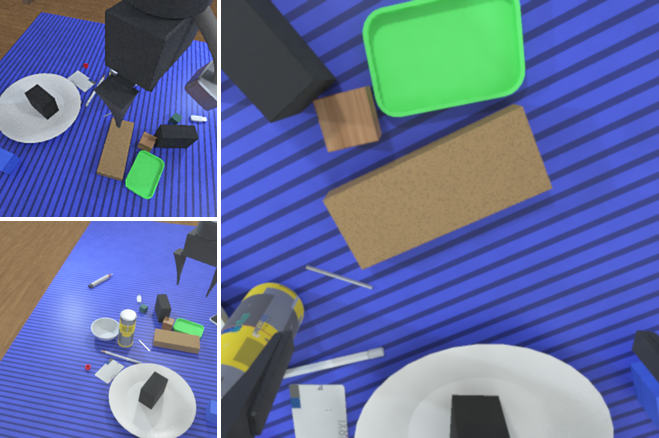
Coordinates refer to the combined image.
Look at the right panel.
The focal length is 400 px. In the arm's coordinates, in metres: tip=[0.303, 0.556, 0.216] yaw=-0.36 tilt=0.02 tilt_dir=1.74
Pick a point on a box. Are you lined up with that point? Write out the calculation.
Box: at (440, 187)
Where the gripper would land: (428, 173)
Gap right in the image ≈ 0.009 m
Gap up in the image ≈ -0.010 m
Image right, in the arm's axes = (cos(yaw), sin(yaw)) = (cos(-0.36), sin(-0.36)) = (0.936, -0.352)
Image up, in the arm's axes = (-sin(yaw), cos(yaw)) = (0.352, 0.936)
Move = gap right × image right + gap up × image up = 0.009 × (0.936, -0.352) + (-0.010) × (0.352, 0.936) = (0.005, -0.013) m
Goal = tip + move = (0.303, 0.556) + (0.005, -0.013) = (0.308, 0.543) m
Distance to move = √(0.005² + (-0.013)²) = 0.014 m
Lined up (within 0.02 m)? 0.014 < 0.02, so yes
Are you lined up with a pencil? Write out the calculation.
Pencil: at (335, 362)
Where the gripper would land: (428, 173)
Gap right in the image ≈ -0.083 m
Gap up in the image ≈ -0.183 m
Image right, in the arm's axes = (cos(yaw), sin(yaw)) = (cos(-0.36), sin(-0.36)) = (0.936, -0.352)
Image up, in the arm's axes = (-sin(yaw), cos(yaw)) = (0.352, 0.936)
Move = gap right × image right + gap up × image up = -0.083 × (0.936, -0.352) + (-0.183) × (0.352, 0.936) = (-0.142, -0.142) m
Goal = tip + move = (0.303, 0.556) + (-0.142, -0.142) = (0.161, 0.414) m
Distance to move = √((-0.142)² + (-0.142)²) = 0.201 m
Lined up (within 0.02 m)? 0.201 ≥ 0.02, so no
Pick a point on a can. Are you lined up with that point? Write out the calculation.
Can: at (231, 354)
Where the gripper would land: (428, 173)
Gap right in the image ≈ -0.129 m
Gap up in the image ≈ -0.101 m
Image right, in the arm's axes = (cos(yaw), sin(yaw)) = (cos(-0.36), sin(-0.36)) = (0.936, -0.352)
Image up, in the arm's axes = (-sin(yaw), cos(yaw)) = (0.352, 0.936)
Move = gap right × image right + gap up × image up = -0.129 × (0.936, -0.352) + (-0.101) × (0.352, 0.936) = (-0.156, -0.049) m
Goal = tip + move = (0.303, 0.556) + (-0.156, -0.049) = (0.147, 0.507) m
Distance to move = √((-0.156)² + (-0.049)²) = 0.164 m
Lined up (within 0.02 m)? 0.164 ≥ 0.02, so no
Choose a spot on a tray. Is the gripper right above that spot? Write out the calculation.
Tray: at (444, 53)
Where the gripper would land: (428, 173)
Gap right in the image ≈ 0.011 m
Gap up in the image ≈ 0.080 m
Image right, in the arm's axes = (cos(yaw), sin(yaw)) = (cos(-0.36), sin(-0.36)) = (0.936, -0.352)
Image up, in the arm's axes = (-sin(yaw), cos(yaw)) = (0.352, 0.936)
Move = gap right × image right + gap up × image up = 0.011 × (0.936, -0.352) + 0.080 × (0.352, 0.936) = (0.038, 0.071) m
Goal = tip + move = (0.303, 0.556) + (0.038, 0.071) = (0.341, 0.627) m
Distance to move = √(0.038² + 0.071²) = 0.081 m
Lined up (within 0.02 m)? 0.081 ≥ 0.02, so no
